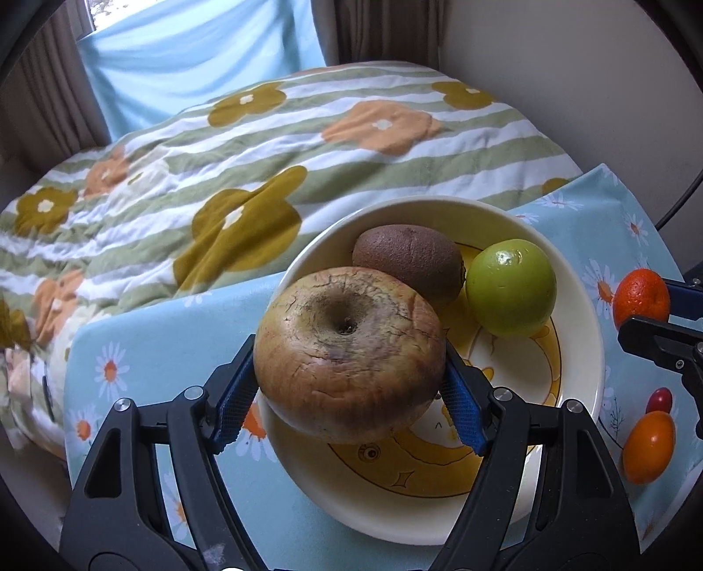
Which one is more distant from the lens: the spot at (123, 294) or the spot at (243, 399)?
(A) the spot at (243, 399) (B) the spot at (123, 294)
Answer: (B) the spot at (123, 294)
Need depth of the spot at (283, 355) from the camera.
(A) 1.6 cm (B) 7.6 cm (C) 0.7 cm (D) 3.5 cm
Answer: (B) 7.6 cm
the depth at the spot at (164, 449)?
(A) 4.0 cm (B) 6.9 cm (C) 11.9 cm (D) 2.3 cm
Answer: (C) 11.9 cm
depth of the spot at (536, 281)
(A) 11.2 cm (B) 3.2 cm (C) 20.9 cm (D) 6.0 cm
Answer: (A) 11.2 cm
Depth check: is the spot at (137, 317) in front of the spot at (201, 243) from the camera's point of view?
(A) No (B) Yes
Answer: (B) Yes
